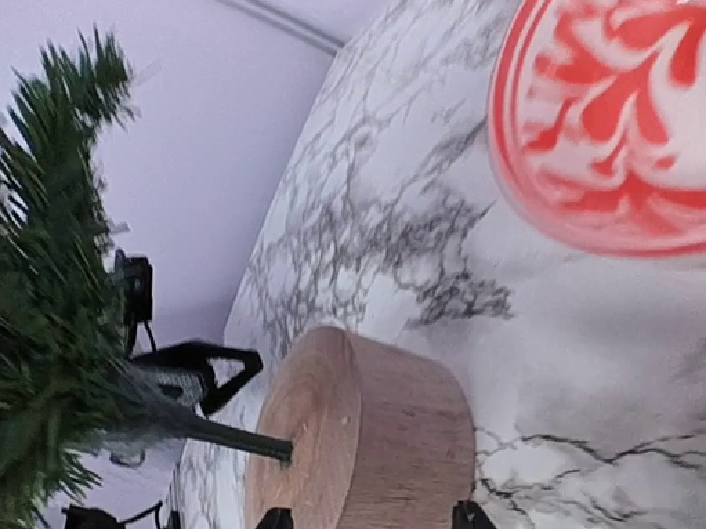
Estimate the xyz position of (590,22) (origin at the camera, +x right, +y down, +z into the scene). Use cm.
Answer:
(6.8, -7.1, 11.5)

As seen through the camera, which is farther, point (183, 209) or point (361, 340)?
point (183, 209)

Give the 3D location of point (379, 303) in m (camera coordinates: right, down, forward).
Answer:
(0.015, 0.022, 0.266)

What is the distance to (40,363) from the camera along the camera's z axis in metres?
0.130

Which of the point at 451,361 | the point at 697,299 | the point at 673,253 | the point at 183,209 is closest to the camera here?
the point at 673,253

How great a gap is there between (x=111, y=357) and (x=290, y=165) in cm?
54.1

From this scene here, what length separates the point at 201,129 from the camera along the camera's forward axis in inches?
26.49

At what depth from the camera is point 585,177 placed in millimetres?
105

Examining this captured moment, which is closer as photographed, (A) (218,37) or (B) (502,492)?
(B) (502,492)

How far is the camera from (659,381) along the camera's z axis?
0.104m

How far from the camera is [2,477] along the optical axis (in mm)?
110

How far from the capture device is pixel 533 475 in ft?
0.424

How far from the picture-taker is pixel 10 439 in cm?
11.5

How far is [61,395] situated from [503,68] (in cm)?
16.8

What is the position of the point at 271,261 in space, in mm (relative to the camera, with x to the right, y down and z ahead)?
(-94, -3, 546)

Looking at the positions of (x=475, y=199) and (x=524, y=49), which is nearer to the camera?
(x=524, y=49)

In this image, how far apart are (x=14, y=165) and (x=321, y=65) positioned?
67.6cm

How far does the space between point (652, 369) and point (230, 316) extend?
23.85 inches

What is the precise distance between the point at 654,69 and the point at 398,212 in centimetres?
18.6

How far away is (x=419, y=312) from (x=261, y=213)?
0.526 meters

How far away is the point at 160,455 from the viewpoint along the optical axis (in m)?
0.700

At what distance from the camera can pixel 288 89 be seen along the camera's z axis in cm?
71.5

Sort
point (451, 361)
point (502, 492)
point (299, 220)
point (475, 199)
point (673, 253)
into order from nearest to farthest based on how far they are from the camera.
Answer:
point (673, 253), point (502, 492), point (451, 361), point (475, 199), point (299, 220)
